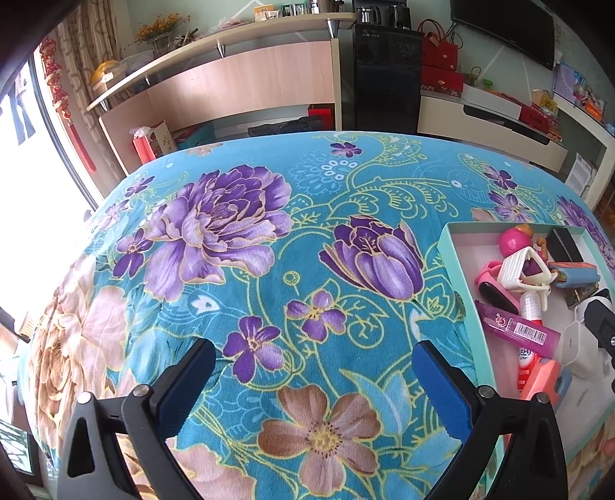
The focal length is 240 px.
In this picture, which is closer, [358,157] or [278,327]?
[278,327]

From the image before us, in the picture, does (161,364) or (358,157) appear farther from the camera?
(358,157)

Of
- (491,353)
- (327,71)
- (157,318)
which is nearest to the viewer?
(491,353)

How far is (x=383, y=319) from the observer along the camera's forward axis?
165 mm

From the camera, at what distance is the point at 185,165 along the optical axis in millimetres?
337

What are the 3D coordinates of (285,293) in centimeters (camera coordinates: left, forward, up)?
(2.1, 18.4, -1.7)

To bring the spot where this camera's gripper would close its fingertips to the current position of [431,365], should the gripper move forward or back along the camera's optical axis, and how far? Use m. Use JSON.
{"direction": "back", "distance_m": 0.044}

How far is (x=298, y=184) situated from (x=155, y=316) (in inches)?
8.23

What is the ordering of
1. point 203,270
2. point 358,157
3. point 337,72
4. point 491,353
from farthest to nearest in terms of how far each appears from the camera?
point 337,72
point 358,157
point 203,270
point 491,353

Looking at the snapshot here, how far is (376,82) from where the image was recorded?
0.833 meters

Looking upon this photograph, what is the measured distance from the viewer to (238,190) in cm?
27.1

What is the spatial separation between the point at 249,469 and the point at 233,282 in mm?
147

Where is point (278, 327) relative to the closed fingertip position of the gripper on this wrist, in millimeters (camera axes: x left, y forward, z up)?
(24, 36, -5)

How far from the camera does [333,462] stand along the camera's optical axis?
0.109m

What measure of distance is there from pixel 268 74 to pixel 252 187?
1201 mm

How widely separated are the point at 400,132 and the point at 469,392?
1318 millimetres

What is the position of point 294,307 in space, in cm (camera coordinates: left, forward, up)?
(1.3, 17.6, -2.7)

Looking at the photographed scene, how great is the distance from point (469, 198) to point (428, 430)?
0.257 meters

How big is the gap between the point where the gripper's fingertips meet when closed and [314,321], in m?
0.038

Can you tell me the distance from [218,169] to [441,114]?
4.030ft

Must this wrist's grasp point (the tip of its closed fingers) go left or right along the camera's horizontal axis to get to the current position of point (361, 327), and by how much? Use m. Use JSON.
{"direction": "right", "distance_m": 0.035}

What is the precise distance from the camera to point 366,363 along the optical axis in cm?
14.7

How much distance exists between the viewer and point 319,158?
29.1cm

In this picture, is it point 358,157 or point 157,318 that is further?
point 358,157

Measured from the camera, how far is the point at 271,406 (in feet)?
0.439

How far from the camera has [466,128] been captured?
0.931 m

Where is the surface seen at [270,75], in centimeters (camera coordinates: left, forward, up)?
(23.2, 95.5, 107.5)
